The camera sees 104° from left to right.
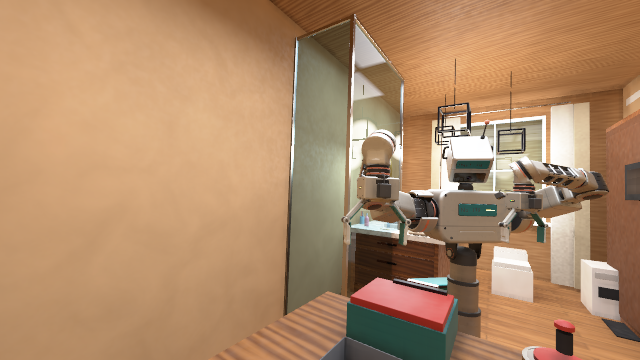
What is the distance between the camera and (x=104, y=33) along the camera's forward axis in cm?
129.4

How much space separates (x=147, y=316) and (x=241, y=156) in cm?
117.8

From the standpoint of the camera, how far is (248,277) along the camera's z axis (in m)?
2.067

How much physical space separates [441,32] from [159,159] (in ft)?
9.275

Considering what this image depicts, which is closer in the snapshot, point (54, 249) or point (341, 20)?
point (54, 249)

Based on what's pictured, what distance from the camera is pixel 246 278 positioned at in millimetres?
2050

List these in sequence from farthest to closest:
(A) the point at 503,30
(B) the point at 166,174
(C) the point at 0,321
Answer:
(A) the point at 503,30
(B) the point at 166,174
(C) the point at 0,321

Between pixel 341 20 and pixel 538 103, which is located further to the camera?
pixel 538 103

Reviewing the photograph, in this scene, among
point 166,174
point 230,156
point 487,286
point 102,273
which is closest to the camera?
point 102,273

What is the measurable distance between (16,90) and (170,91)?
0.634m

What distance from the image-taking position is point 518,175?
89.7 centimetres

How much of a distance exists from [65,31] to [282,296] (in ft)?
7.650

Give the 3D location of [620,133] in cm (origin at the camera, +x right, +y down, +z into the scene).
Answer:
(336.5, -52.1, 282.5)

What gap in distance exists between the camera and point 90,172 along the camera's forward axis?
49.34 inches

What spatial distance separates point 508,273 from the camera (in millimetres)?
3374

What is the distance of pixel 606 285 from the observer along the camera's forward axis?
2.889m

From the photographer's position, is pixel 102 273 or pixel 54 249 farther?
pixel 102 273

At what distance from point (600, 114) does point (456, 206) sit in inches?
182.01

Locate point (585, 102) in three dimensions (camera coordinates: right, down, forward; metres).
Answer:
(4.142, -1.209, 3.936)

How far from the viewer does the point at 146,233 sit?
4.782ft

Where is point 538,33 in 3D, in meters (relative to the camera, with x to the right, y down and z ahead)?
(2.210, -1.482, 2.552)

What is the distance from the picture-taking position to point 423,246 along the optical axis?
2856 millimetres

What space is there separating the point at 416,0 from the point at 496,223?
78.67 inches
